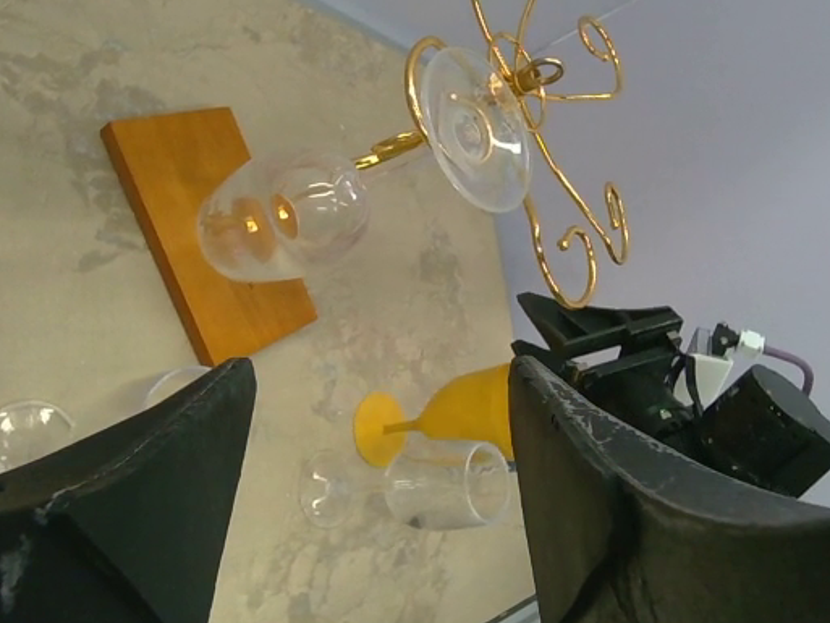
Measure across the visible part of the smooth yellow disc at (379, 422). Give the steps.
Physical span ~ 7.4 cm
Endpoints: (379, 392), (379, 466)
Apparent span = 466 - 392 = 74 px
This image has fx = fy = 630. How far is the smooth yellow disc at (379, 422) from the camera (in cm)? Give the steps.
Distance from the camera = focal length * physical span / apparent span = 630 * 7.4 / 74 = 63.0 cm
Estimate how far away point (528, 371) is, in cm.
13.2
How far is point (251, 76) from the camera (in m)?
0.635
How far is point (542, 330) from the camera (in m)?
0.501
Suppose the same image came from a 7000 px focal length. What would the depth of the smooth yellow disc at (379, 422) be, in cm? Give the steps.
Distance from the camera = focal length * physical span / apparent span = 7000 * 7.4 / 74 = 700.0 cm
